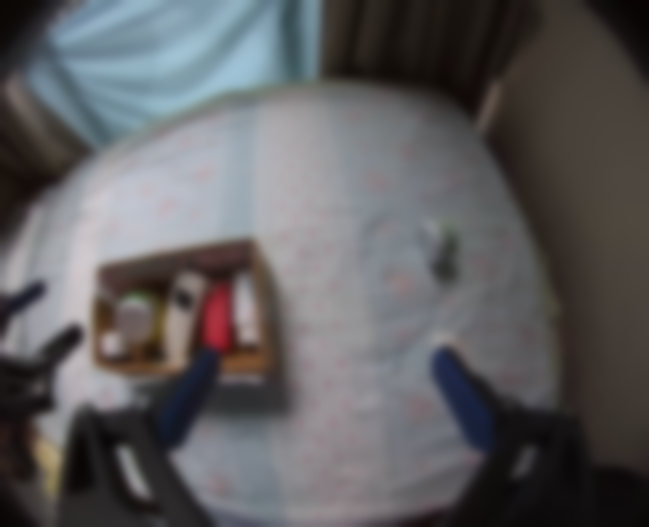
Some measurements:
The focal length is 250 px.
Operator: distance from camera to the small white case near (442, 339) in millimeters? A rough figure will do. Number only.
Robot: 346
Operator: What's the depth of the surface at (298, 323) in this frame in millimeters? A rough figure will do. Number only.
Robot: 357
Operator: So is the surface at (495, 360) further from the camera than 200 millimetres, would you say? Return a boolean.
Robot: True
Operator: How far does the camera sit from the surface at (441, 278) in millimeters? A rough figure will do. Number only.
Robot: 384
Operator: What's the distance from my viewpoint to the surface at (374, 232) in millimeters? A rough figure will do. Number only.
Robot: 396
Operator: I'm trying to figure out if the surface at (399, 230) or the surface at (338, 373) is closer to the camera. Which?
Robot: surface at (338, 373)
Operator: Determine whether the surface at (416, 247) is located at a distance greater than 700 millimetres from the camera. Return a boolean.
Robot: False
